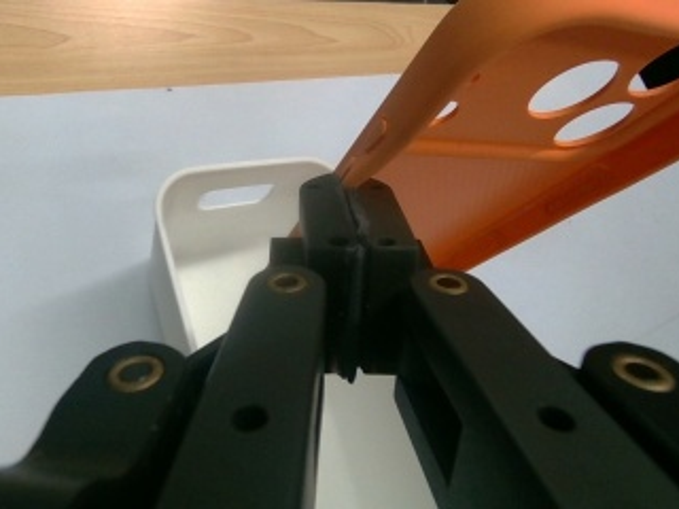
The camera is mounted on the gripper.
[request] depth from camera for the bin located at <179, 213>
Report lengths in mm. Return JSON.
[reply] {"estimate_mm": 229}
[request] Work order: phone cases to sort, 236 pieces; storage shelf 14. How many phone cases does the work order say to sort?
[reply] The work order says to sort 236 pieces.
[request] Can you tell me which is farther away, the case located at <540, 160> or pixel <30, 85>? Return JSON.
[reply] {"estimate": "pixel <30, 85>"}
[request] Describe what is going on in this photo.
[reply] A black two-fingered gripper is pinching an orange phone case by its edge. Below it, a white container with a slot in its side sits on a pale surface, and light wood is visible at the back.
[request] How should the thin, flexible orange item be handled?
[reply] Grip its edge gently without bending it.
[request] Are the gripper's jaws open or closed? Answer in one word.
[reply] Closed
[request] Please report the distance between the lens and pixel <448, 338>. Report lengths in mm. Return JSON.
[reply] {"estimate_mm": 69}
